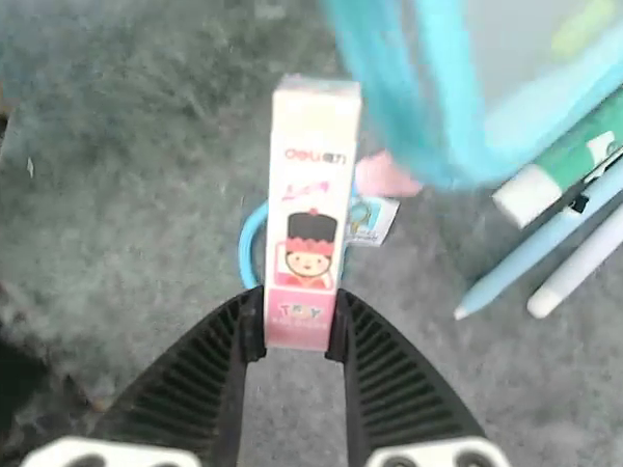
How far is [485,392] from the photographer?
0.825 ft

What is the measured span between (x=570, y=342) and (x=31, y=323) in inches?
10.76

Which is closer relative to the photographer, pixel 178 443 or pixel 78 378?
pixel 178 443

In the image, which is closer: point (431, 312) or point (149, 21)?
point (149, 21)

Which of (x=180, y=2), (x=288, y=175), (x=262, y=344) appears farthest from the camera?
(x=180, y=2)

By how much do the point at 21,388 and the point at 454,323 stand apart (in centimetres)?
21.4

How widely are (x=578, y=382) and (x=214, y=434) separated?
0.24 metres

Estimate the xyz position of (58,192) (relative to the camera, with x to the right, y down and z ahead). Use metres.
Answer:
(-0.112, -0.018, 0.214)

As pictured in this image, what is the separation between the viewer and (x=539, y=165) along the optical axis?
0.20 m

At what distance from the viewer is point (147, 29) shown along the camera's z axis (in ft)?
0.64

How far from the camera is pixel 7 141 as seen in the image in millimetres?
206

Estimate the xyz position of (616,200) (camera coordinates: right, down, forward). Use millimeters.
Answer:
(146, -16, 220)

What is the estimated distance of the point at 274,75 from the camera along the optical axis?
0.20m

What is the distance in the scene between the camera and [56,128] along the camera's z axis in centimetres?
20.5

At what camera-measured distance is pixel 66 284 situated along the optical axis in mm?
228

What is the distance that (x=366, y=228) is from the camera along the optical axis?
22.1 cm

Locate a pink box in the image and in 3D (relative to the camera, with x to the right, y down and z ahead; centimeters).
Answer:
(310,242), at (0.0, 0.2, 11.0)

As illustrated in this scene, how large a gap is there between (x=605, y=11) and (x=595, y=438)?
0.742ft
